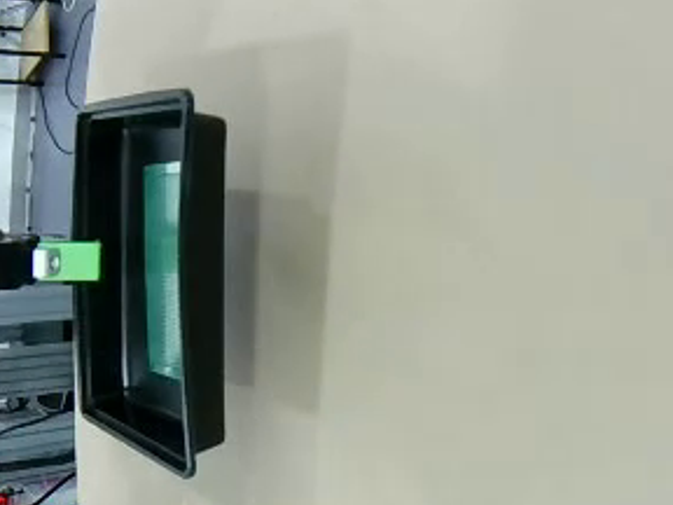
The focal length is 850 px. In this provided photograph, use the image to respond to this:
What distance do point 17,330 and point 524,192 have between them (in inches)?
77.05

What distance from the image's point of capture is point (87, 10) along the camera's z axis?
2.764 m

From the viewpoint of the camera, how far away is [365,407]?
402mm

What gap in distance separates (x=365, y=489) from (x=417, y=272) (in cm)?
11.4

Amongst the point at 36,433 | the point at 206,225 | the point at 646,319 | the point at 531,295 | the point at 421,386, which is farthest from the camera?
the point at 36,433

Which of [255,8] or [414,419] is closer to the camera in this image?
[414,419]

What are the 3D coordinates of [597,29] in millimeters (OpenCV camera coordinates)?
(98, -89, 305)

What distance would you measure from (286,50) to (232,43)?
2.15 inches

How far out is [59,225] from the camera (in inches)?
113.87

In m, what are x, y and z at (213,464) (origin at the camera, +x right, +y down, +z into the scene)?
(-0.078, 0.129, 0.506)

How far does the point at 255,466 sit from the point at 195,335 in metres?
0.107

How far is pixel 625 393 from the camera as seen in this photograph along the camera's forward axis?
11.59 inches

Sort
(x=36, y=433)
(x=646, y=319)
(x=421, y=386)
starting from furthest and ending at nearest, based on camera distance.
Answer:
(x=36, y=433) > (x=421, y=386) > (x=646, y=319)

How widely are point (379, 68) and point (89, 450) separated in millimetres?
421

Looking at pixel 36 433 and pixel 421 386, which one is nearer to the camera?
pixel 421 386

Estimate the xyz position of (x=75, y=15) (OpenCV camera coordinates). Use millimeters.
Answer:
(-941, -858, 2831)

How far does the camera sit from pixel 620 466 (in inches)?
11.60

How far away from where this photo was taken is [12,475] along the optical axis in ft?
5.357

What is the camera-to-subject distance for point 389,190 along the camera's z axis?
38.9cm

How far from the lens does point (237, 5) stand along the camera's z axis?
0.488m

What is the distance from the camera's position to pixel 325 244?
422mm

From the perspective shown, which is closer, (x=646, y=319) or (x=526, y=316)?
(x=646, y=319)

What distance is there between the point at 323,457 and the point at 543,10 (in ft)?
0.809
